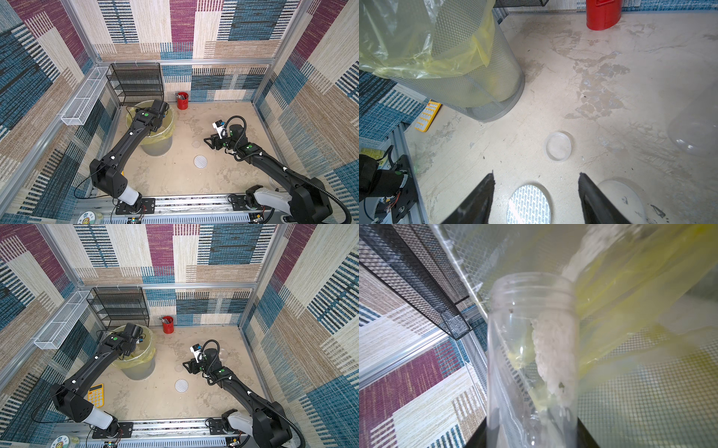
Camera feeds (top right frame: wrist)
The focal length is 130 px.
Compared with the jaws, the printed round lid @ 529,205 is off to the left.
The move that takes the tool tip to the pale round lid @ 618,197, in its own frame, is 12.5 cm to the right, 11.0 cm down and 5.6 cm forward.
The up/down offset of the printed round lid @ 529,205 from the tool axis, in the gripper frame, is 15.7 cm down.
